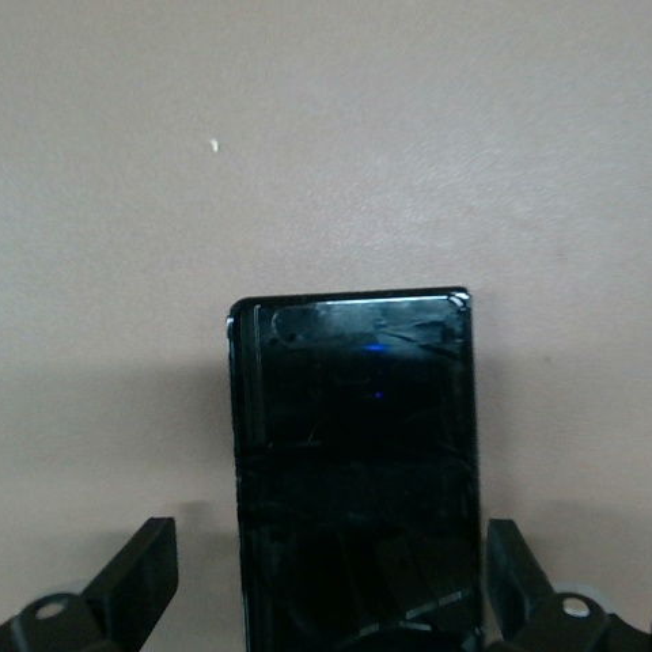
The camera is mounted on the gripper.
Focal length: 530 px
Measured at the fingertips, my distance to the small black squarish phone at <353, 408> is 4.6 centimeters.
